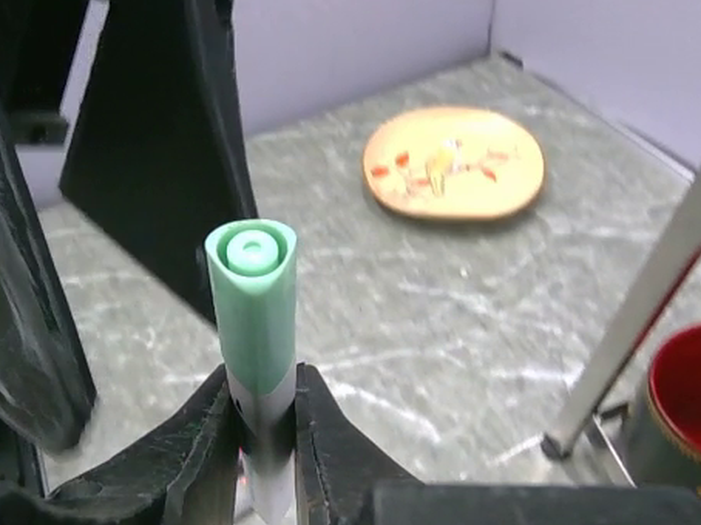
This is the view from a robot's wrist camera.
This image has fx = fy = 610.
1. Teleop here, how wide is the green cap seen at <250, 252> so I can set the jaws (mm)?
11
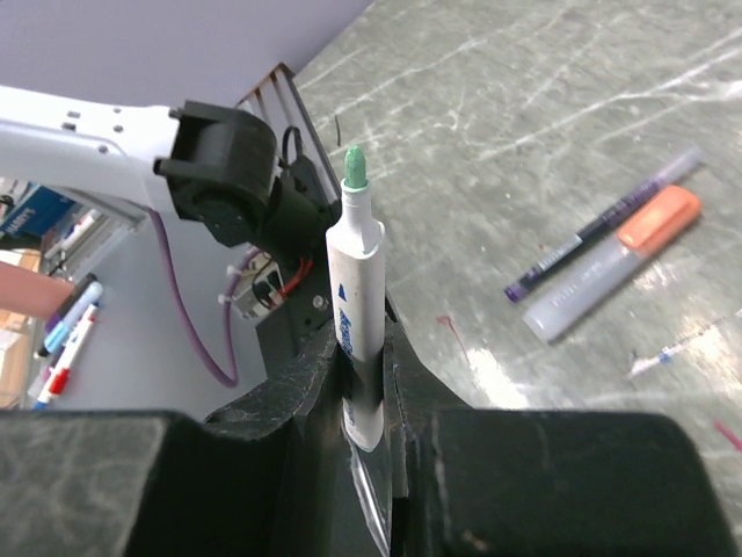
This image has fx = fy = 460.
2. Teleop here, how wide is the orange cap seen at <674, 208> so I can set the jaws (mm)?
24
